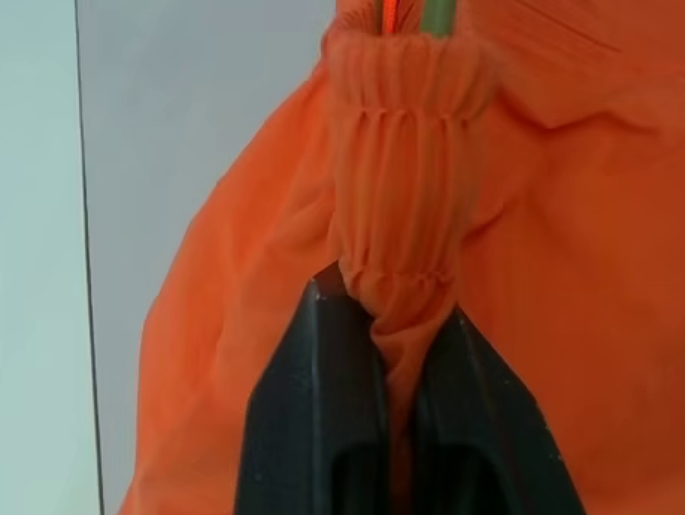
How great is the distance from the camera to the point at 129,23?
384mm

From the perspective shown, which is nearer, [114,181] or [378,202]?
[378,202]

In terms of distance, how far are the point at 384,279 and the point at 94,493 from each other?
0.275 metres

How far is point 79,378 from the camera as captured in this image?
1.014 feet

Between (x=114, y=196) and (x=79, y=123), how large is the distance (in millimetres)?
67

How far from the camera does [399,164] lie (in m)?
0.062

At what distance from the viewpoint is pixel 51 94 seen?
384 mm

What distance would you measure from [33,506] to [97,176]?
0.609 ft

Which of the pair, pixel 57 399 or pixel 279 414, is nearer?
pixel 279 414

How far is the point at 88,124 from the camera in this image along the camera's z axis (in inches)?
14.43

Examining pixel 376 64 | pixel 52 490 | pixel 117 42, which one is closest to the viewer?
pixel 376 64

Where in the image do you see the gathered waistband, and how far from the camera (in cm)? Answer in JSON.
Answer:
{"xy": [409, 158], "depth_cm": 6.2}

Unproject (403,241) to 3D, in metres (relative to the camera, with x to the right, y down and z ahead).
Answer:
(0.007, -0.002, 0.066)

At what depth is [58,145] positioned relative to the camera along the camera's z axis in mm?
368

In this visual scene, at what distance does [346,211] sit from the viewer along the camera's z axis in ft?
0.218

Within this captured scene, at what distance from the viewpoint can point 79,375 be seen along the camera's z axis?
31.0 centimetres

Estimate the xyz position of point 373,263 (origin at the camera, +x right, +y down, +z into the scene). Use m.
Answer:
(0.003, 0.001, 0.068)
